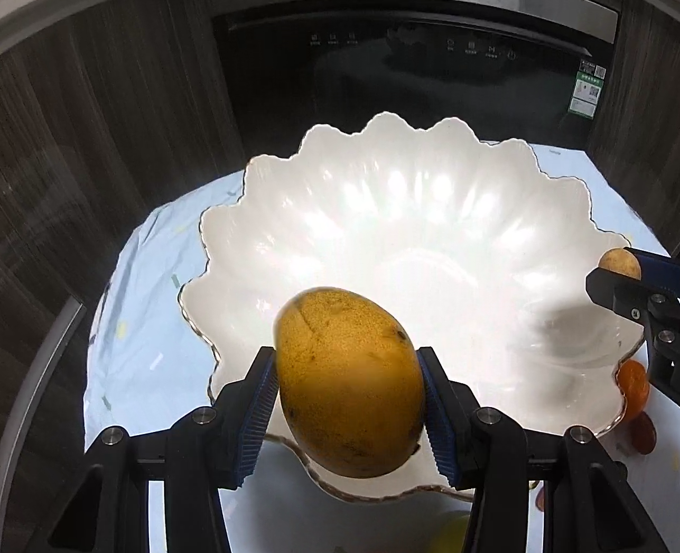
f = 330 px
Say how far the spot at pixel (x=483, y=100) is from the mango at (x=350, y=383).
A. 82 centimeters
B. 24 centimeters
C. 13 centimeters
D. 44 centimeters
D.
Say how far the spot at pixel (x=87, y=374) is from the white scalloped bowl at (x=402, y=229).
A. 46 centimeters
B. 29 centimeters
B.
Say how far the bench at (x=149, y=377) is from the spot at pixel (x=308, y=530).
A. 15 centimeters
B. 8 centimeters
A.
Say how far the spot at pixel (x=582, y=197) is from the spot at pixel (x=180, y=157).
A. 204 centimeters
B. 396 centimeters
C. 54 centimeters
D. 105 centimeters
C.
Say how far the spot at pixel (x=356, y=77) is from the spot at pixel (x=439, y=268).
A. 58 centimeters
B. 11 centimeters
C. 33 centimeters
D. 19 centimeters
C.
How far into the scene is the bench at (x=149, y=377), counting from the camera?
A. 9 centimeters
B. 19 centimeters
B.
